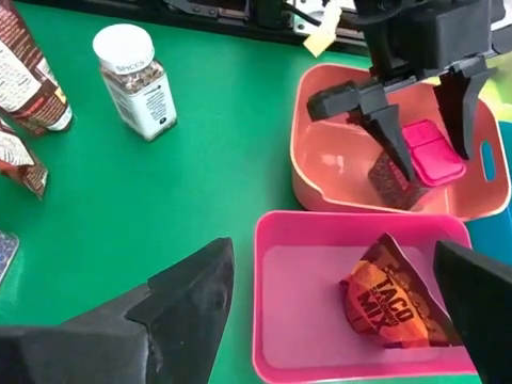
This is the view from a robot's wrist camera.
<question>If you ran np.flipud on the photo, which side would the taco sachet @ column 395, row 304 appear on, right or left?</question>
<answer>Right.</answer>
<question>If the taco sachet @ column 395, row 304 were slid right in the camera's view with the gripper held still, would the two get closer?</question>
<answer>No.</answer>
